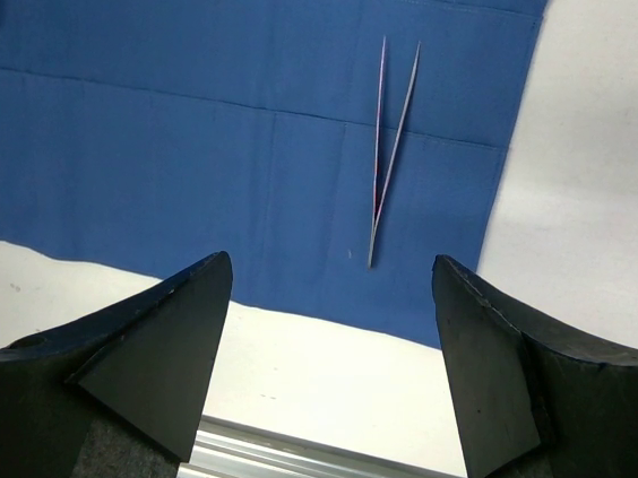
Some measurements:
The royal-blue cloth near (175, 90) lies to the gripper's left.
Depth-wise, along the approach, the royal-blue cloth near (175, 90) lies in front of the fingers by 14.0 cm.
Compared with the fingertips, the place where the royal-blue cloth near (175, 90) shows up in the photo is higher.
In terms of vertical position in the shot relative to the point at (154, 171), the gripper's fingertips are further down.
